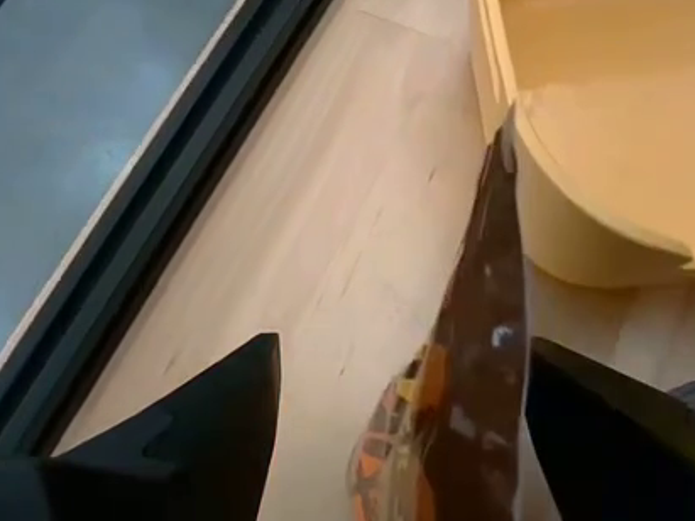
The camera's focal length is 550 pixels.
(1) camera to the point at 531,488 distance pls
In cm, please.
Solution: 16.0 cm.
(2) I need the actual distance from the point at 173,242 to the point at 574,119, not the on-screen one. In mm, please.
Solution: 146 mm.
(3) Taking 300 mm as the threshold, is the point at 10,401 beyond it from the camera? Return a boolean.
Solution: False
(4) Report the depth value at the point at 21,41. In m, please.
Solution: 1.357 m.
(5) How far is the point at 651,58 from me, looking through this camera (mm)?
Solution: 195 mm.
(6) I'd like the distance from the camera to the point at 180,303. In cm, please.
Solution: 18.6 cm.
